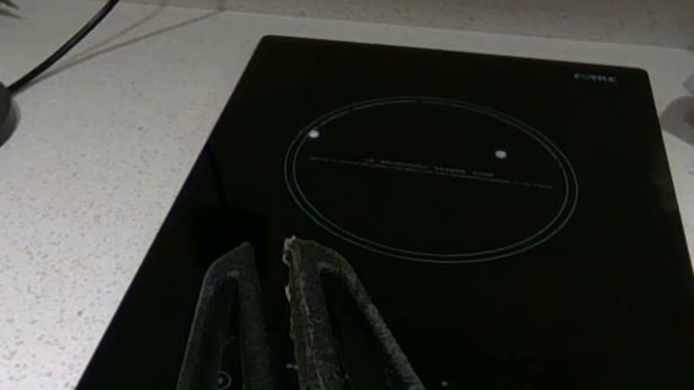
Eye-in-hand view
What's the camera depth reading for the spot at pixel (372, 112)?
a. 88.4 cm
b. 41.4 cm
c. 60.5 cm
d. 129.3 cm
c
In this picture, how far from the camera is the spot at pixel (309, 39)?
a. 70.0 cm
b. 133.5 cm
a
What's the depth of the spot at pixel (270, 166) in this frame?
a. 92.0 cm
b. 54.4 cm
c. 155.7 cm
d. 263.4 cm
b
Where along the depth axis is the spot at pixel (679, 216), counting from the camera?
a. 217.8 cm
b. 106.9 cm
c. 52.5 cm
c
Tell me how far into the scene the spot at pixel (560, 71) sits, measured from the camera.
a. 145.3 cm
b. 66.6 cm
b
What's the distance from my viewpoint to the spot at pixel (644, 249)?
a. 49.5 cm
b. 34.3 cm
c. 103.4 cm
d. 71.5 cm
a
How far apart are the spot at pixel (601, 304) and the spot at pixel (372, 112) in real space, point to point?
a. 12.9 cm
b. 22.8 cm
b
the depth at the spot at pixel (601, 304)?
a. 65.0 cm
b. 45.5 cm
b
